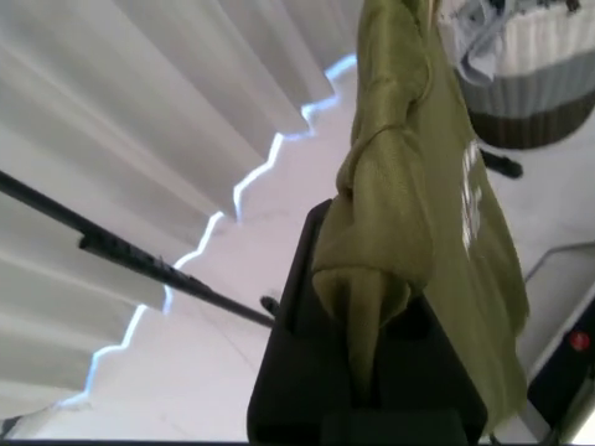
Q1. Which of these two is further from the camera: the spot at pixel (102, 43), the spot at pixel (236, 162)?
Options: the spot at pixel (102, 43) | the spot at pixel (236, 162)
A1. the spot at pixel (236, 162)

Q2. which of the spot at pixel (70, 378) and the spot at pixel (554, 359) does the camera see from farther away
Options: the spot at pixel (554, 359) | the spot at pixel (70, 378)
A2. the spot at pixel (70, 378)

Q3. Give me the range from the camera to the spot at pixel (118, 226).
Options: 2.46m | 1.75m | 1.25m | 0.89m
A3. 1.25m

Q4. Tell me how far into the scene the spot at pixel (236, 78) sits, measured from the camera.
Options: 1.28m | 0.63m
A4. 1.28m

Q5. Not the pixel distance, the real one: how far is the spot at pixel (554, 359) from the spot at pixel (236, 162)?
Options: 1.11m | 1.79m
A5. 1.11m

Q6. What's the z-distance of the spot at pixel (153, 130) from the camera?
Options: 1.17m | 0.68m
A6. 1.17m

